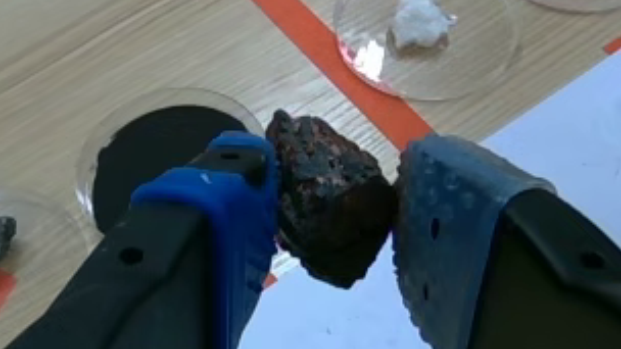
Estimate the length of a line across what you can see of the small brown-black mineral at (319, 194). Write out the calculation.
Real size ~ 2.4 cm
Opposite edges: (282, 246), (355, 145)
Size in the image = sqrt((355 - 282)**2 + (246 - 145)**2) = 125 px
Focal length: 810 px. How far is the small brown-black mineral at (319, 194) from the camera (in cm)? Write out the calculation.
Depth = focal length * real size / size in the image = 810 * 2.4 / 125 = 15.6 cm
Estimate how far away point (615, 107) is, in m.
0.373
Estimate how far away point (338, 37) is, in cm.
41.0
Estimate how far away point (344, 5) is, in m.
0.422
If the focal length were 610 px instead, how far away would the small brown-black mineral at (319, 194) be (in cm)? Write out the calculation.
Depth = focal length * real size / size in the image = 610 * 2.4 / 125 = 11.7 cm
